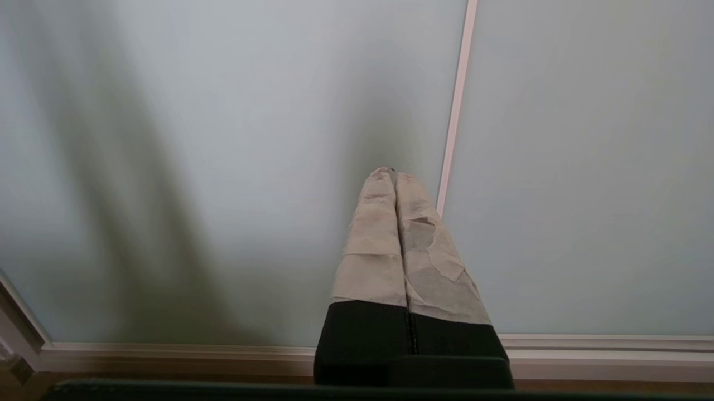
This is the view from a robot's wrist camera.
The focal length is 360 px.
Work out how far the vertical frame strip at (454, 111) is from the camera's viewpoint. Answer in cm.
57.7 cm
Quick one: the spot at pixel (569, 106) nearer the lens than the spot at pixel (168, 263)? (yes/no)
Yes
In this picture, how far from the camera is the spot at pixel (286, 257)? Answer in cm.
73.1 cm
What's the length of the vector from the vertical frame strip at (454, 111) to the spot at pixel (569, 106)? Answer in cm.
18.9 cm
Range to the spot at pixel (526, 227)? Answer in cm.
71.3 cm
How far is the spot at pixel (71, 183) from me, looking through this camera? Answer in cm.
62.3 cm
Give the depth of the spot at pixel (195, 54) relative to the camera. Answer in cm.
52.2 cm
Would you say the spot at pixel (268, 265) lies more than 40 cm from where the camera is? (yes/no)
Yes
